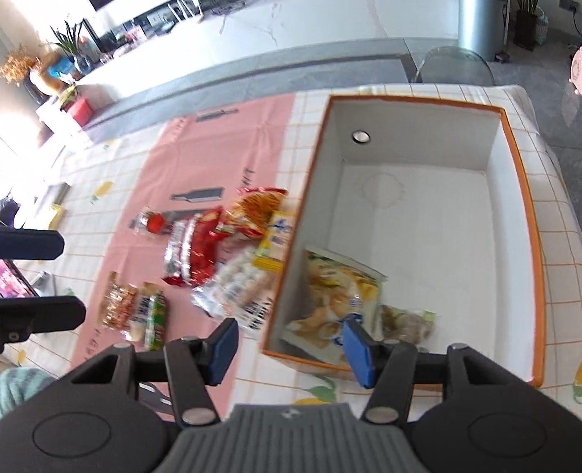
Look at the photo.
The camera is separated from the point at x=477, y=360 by 7.3 cm.
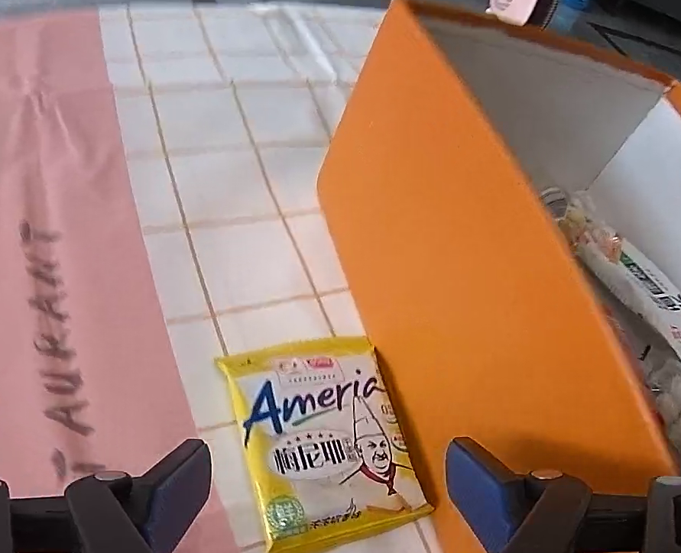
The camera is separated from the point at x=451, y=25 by 23.4 cm.
